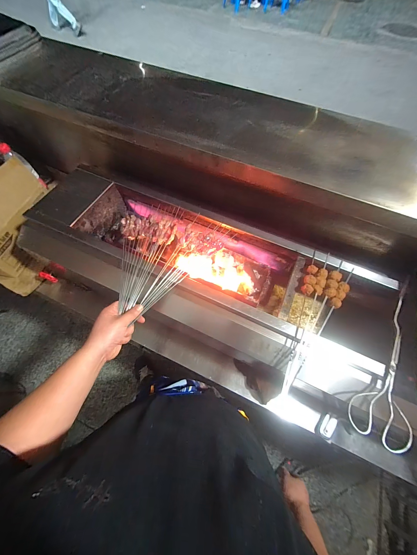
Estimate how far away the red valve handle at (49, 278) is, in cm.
69.8
